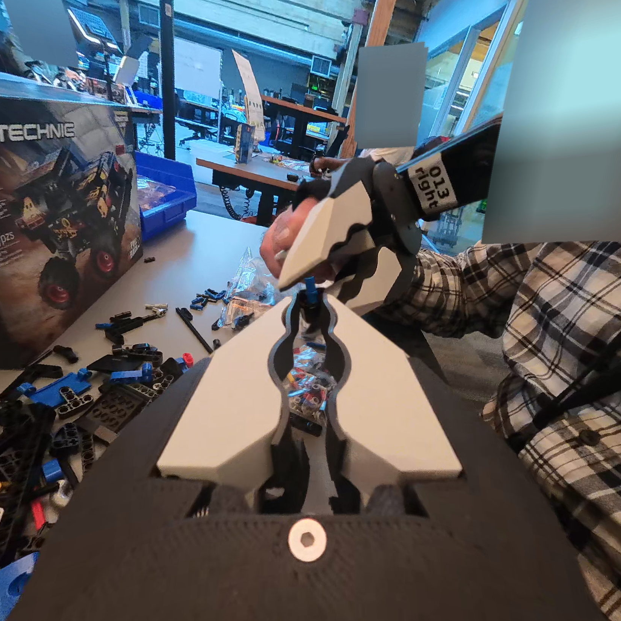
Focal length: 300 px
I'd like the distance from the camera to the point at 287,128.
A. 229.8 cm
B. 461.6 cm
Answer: B. 461.6 cm
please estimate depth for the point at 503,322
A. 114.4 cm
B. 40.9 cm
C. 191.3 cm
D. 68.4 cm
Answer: B. 40.9 cm
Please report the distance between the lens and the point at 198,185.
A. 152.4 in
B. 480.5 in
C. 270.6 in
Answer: A. 152.4 in
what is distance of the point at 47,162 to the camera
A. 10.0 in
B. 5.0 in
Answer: A. 10.0 in
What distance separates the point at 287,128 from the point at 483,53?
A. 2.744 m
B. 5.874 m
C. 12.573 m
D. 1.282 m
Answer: A. 2.744 m
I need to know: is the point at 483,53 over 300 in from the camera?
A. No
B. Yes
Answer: A. No
